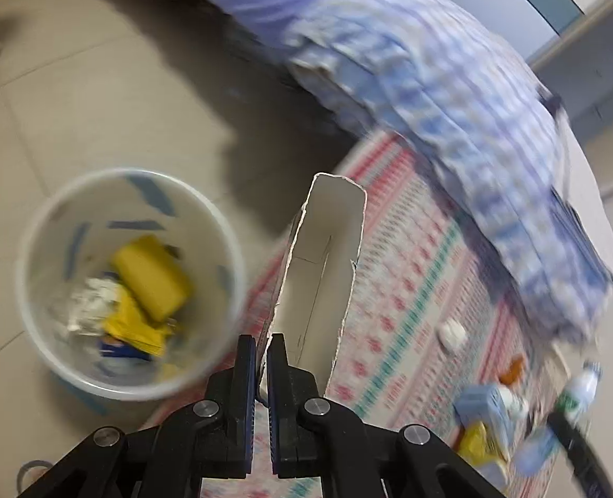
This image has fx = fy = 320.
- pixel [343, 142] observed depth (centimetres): 85
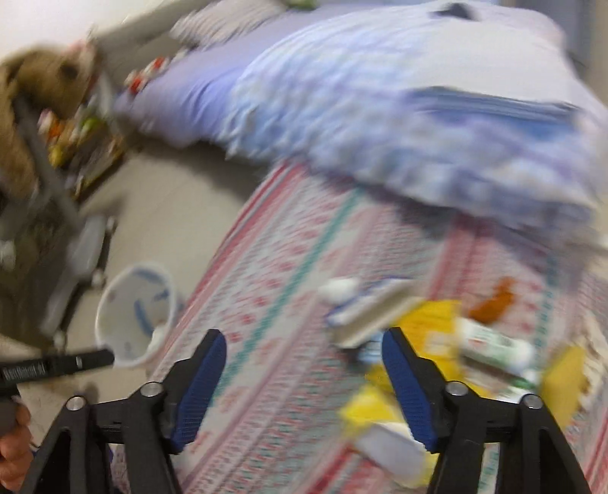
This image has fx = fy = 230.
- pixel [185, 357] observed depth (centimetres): 30
